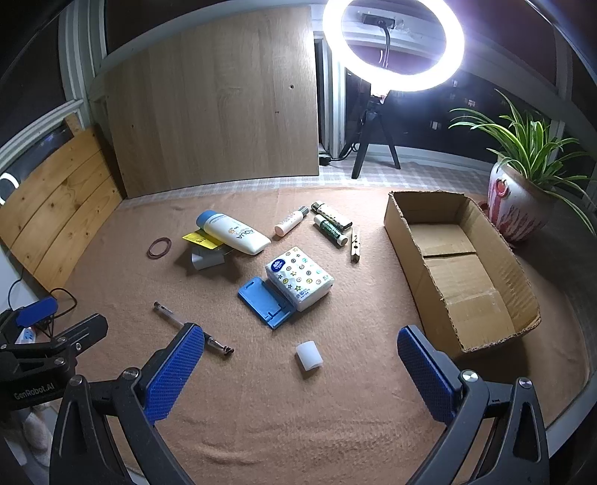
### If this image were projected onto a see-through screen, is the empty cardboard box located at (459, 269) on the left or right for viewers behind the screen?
left

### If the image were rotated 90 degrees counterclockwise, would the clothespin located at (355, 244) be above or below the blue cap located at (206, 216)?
above

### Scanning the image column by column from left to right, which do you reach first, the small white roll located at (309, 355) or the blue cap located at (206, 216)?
the blue cap

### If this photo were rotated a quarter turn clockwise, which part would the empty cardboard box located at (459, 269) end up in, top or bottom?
bottom

